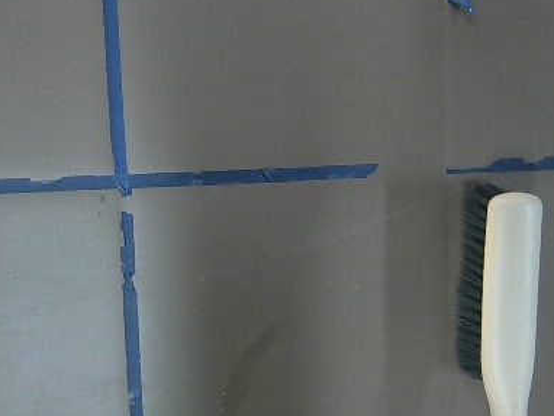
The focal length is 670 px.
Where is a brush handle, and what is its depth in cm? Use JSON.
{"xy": [514, 215], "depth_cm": 45.6}
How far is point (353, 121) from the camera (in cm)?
48.8
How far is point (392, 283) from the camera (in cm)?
50.5
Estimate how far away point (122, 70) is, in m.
0.469
